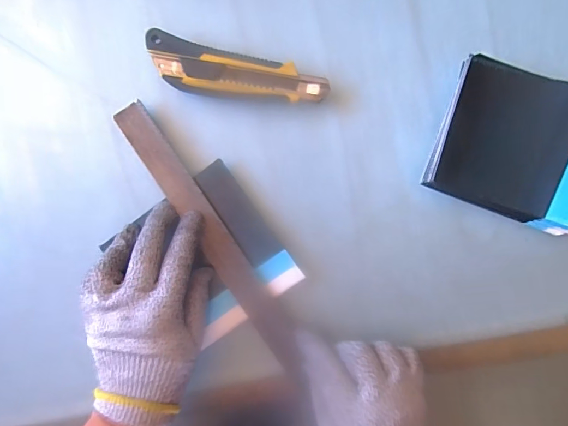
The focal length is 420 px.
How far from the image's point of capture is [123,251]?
1.093ft

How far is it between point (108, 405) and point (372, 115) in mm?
312

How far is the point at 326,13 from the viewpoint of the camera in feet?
1.15

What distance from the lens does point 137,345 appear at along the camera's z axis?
0.31 m

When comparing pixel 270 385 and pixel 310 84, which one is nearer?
pixel 310 84

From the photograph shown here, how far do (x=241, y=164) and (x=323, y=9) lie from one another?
0.15 m

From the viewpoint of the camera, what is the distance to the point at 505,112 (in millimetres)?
327

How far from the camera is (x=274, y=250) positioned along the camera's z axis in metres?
0.36

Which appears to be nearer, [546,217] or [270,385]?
[546,217]

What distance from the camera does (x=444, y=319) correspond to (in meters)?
0.36

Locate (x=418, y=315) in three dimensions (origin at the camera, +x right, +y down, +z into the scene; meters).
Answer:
(0.110, 0.084, 0.356)

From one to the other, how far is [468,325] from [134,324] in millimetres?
268

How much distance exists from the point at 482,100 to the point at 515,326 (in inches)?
7.40

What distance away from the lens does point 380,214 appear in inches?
14.18

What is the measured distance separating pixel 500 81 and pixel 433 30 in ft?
0.23

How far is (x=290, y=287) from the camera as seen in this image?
1.163 feet

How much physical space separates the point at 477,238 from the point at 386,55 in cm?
17.2

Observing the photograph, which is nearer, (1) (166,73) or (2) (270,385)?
(1) (166,73)

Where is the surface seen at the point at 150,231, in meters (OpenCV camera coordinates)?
(-0.106, 0.014, 0.327)

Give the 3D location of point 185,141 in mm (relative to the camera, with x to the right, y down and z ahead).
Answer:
(-85, -62, 355)

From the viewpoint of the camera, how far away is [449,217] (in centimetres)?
36.1
